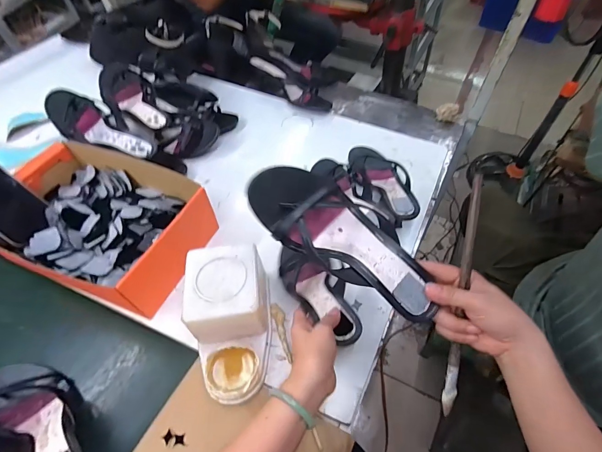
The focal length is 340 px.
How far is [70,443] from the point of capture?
442 millimetres

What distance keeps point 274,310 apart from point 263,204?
223 millimetres

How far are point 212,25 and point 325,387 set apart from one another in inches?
33.51

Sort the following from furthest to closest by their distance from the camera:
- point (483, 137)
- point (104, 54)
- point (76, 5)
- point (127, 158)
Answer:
1. point (76, 5)
2. point (483, 137)
3. point (104, 54)
4. point (127, 158)

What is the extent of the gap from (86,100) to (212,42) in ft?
1.073

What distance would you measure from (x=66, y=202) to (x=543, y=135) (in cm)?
165.0

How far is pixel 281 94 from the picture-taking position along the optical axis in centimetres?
89.0

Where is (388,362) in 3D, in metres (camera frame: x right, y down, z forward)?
(0.322, 0.494, 1.212)

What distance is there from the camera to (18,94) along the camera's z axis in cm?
95.9

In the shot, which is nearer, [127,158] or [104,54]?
[127,158]

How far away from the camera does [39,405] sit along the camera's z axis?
50.9cm

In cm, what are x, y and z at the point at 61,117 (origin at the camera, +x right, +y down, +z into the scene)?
(-46.0, -21.2, 71.7)

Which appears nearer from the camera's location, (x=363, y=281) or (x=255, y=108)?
(x=363, y=281)

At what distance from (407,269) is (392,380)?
0.955 metres

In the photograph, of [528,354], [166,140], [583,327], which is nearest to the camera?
[528,354]

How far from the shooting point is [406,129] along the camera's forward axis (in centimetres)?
81.8

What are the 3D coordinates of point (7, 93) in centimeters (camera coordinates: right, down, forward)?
(-74.3, -34.0, 95.7)

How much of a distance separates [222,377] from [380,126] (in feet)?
2.105

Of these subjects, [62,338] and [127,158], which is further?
[127,158]

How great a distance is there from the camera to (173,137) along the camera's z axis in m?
0.754

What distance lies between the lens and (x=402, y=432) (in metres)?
1.086

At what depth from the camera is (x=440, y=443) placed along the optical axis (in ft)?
3.470

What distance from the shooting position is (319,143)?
79.5 cm
